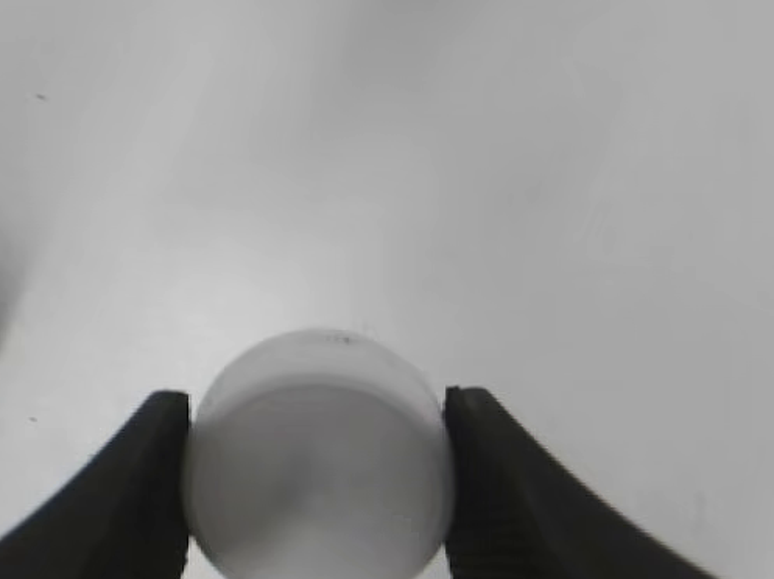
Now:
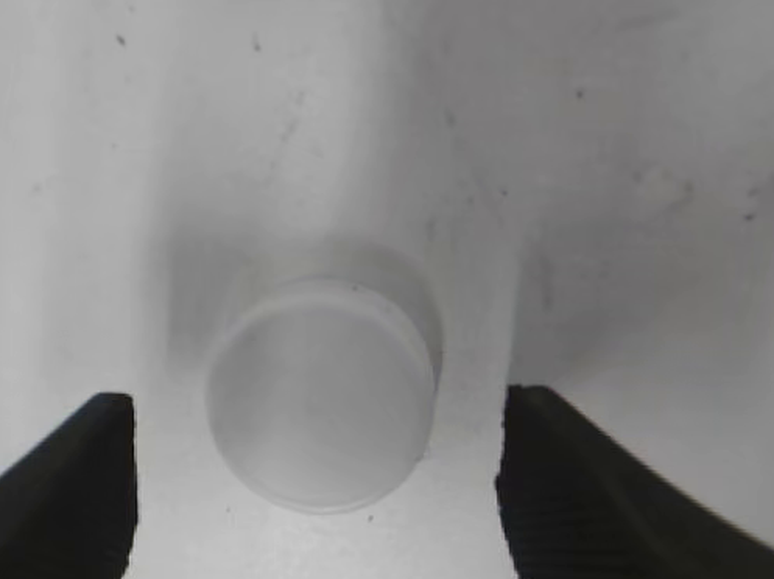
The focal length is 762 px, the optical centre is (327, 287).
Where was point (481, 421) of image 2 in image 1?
out of view
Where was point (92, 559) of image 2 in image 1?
on the gripper
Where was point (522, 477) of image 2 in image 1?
on the gripper
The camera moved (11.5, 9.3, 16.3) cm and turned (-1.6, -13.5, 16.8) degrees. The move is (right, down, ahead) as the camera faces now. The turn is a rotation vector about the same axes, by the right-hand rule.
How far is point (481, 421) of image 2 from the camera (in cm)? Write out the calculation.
In image 1: out of view, so can't triangulate
Estimated depth: about 13.2 cm
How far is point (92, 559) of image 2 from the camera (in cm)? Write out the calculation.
In image 1: it moves with the camera, so can't triangulate
Estimated depth: about 10.1 cm
